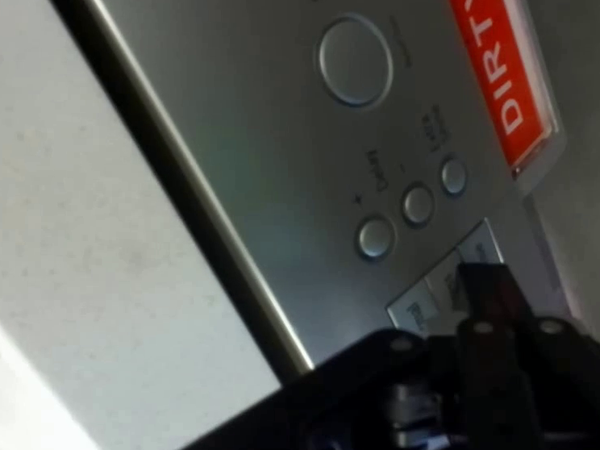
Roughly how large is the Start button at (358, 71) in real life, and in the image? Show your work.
Actual size ≈ 2.2 cm
Edges: (339, 18), (371, 106)
Apparent size = √((371 − 339)² + (106 − 18)²) = 94 px
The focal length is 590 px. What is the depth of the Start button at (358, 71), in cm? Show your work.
Distance = focal length × actual size / apparent size = 590 × 2.2 / 94 = 13.8 cm
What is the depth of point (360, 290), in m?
0.151
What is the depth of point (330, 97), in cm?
14.2
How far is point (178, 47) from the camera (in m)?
0.120
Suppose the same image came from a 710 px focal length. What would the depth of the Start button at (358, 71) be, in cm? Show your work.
Distance = focal length × actual size / apparent size = 710 × 2.2 / 94 = 16.6 cm
